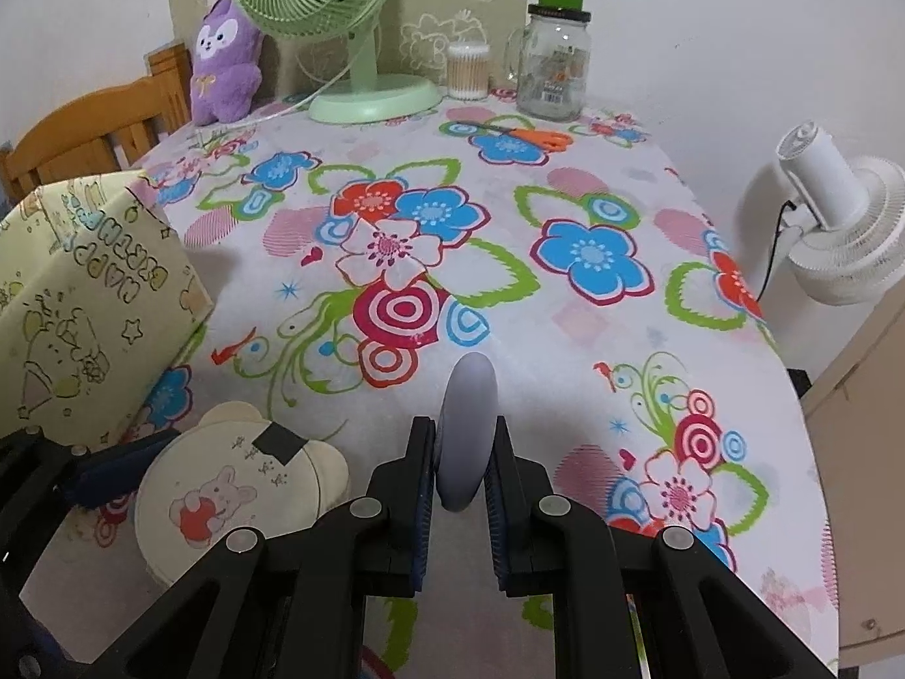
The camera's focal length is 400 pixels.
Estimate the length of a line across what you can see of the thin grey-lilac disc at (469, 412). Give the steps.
Actual span ≈ 4.3 cm
Edge pixels: (449, 511), (481, 354)
Span in pixels = sqrt((481 - 449)^2 + (511 - 354)^2) = 160 px
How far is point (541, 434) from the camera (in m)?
0.163
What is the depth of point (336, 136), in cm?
37.9
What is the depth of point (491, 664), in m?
0.102
